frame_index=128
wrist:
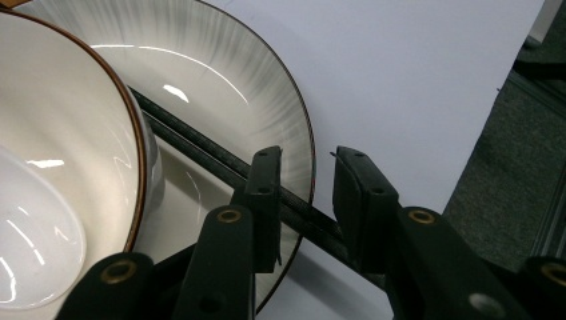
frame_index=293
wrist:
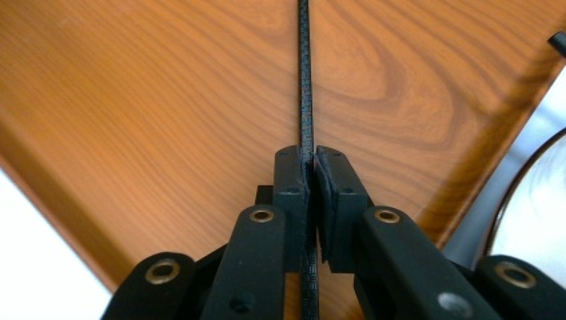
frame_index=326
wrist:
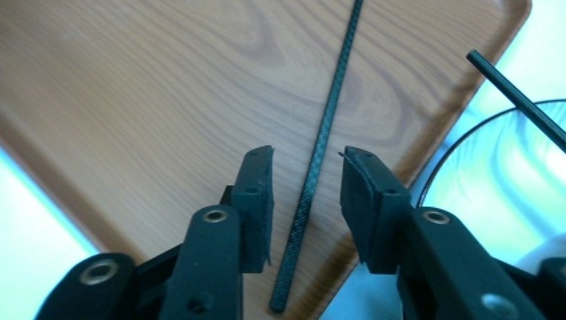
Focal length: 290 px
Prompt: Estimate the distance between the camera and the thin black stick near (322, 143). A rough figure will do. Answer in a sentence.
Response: Looking through the camera, the thin black stick near (322, 143) is about 6 inches away.

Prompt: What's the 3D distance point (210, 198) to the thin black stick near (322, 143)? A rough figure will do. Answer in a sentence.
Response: In the real scene, point (210, 198) and the thin black stick near (322, 143) are separated by 2 inches, point to point.

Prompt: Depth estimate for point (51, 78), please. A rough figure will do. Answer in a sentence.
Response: In this image, the depth of point (51, 78) is roughly 6 inches.

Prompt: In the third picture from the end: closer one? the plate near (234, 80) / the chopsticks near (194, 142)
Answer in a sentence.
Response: Between the plate near (234, 80) and the chopsticks near (194, 142), the lens is nearest to the chopsticks.

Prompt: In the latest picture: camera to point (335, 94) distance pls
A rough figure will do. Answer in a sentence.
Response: Judging by eye, point (335, 94) is 6 inches from the camera.

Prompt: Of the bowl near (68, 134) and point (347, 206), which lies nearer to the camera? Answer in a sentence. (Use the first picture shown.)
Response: When the bowl near (68, 134) and point (347, 206) are compared by distance to the camera, the closer is point (347, 206).

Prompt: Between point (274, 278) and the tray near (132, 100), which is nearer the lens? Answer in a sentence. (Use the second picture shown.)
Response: The tray near (132, 100) and point (274, 278) differ in depth, and the closer of them is point (274, 278).

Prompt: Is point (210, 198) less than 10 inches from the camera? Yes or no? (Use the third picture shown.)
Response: yes

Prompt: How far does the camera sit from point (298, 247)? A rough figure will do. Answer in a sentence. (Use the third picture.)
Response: Point (298, 247) is at a depth of 5 inches.

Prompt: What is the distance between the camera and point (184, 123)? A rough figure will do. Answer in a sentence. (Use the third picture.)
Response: Relative to the camera, point (184, 123) sits at a depth of 6 inches.

